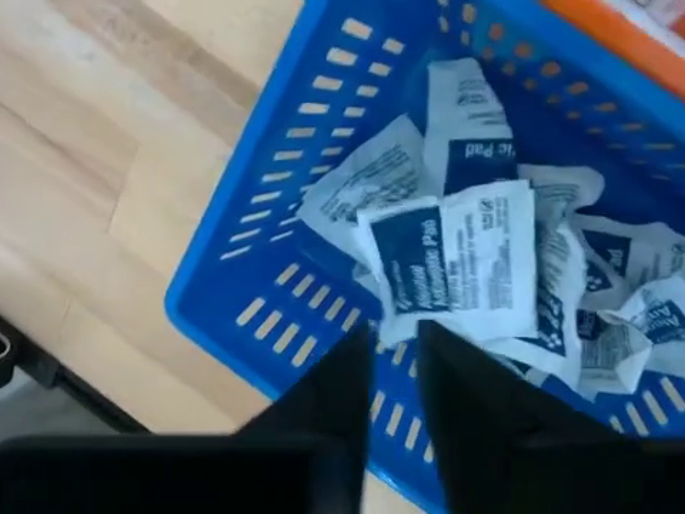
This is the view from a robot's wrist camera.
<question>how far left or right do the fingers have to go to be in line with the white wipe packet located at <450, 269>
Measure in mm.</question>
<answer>Right 17 mm.</answer>
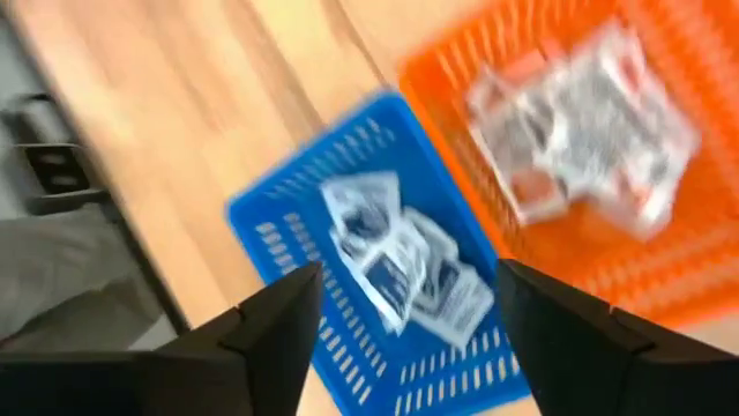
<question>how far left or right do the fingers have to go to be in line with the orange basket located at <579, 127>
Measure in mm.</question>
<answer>Right 86 mm.</answer>
